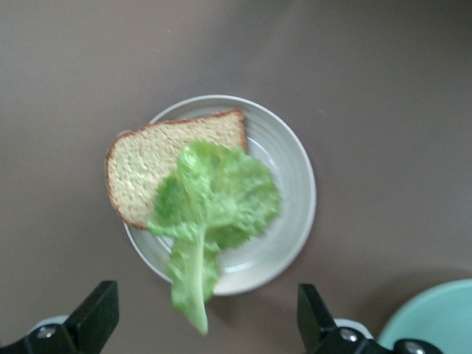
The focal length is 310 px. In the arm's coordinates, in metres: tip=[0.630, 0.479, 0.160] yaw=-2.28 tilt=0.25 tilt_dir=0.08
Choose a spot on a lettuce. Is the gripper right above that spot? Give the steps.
Lettuce: at (218, 200)
Going straight down, the gripper lands at: (245, 244)
Error right in the picture ≈ -0.021 m
Error up in the picture ≈ 0.046 m
Picture right, in the arm's axes = (cos(yaw), sin(yaw)) = (cos(-2.28), sin(-2.28)) = (-0.651, -0.759)
Picture up, in the arm's axes = (-sin(yaw), cos(yaw)) = (0.759, -0.651)
Move = error right × picture right + error up × picture up = -0.021 × (-0.651, -0.759) + 0.046 × (0.759, -0.651) = (0.049, -0.014) m
Target = tip + move = (0.630, 0.479) + (0.049, -0.014) = (0.679, 0.465) m
Distance to move = √(0.049² + (-0.014)²) = 0.051 m
Lined up (within 0.02 m)? 0.051 ≥ 0.02, so no
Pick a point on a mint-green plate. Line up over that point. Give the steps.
Mint-green plate: at (443, 316)
Going straight down, the gripper lands at: (245, 244)
Error right in the picture ≈ 0.185 m
Error up in the picture ≈ -0.065 m
Picture right, in the arm's axes = (cos(yaw), sin(yaw)) = (cos(-2.28), sin(-2.28)) = (-0.651, -0.759)
Picture up, in the arm's axes = (-sin(yaw), cos(yaw)) = (0.759, -0.651)
Move = error right × picture right + error up × picture up = 0.185 × (-0.651, -0.759) + (-0.065) × (0.759, -0.651) = (-0.170, -0.098) m
Target = tip + move = (0.630, 0.479) + (-0.170, -0.098) = (0.460, 0.381) m
Distance to move = √((-0.170)² + (-0.098)²) = 0.196 m
Lined up already (within 0.02 m)? 0.196 ≥ 0.02, so no
